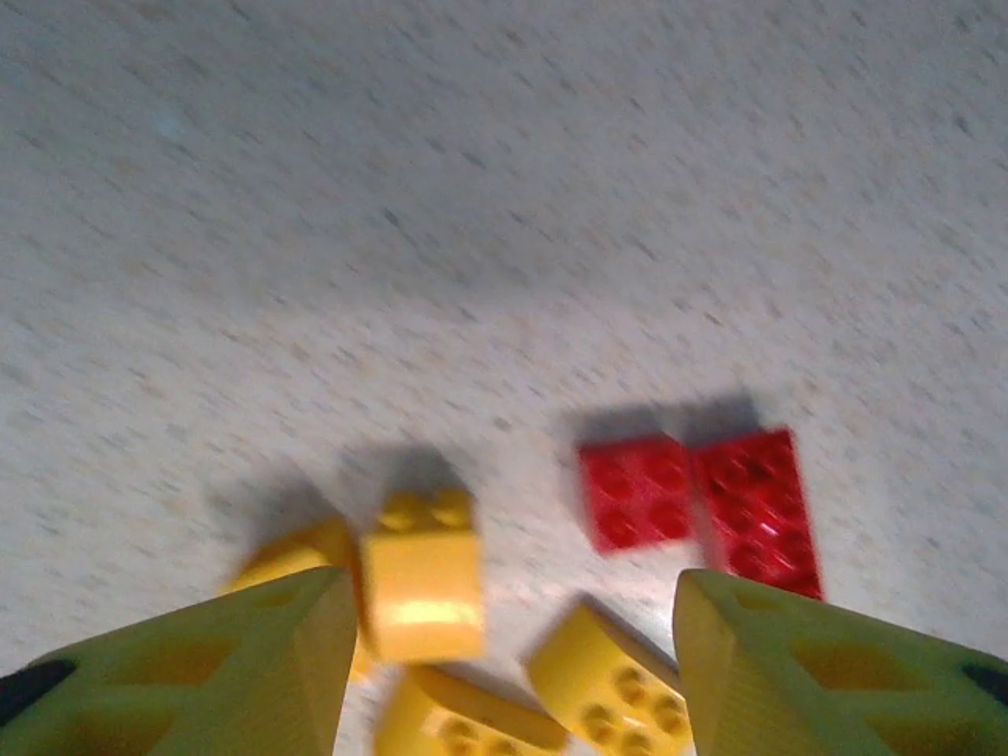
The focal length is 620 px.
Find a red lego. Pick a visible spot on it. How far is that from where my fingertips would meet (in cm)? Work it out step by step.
Where the fingertips would meet: pixel (512, 602), depth ≈ 9.3 cm
Red lego: pixel (635, 481), depth ≈ 18.7 cm
Ahead = object depth − fingertip depth = 18.7 − 9.3 = 9.4 cm
Right of the fingertips ≈ 3.9 cm
Down from the fingertips ≈ -0.2 cm
Straight-line distance = √(ahead² + right² + down²) = √(9.4² + 3.9² + (-0.2)²) = 10.2 cm
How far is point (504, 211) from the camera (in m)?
0.19
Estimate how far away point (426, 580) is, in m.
0.17
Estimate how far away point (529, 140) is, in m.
0.19
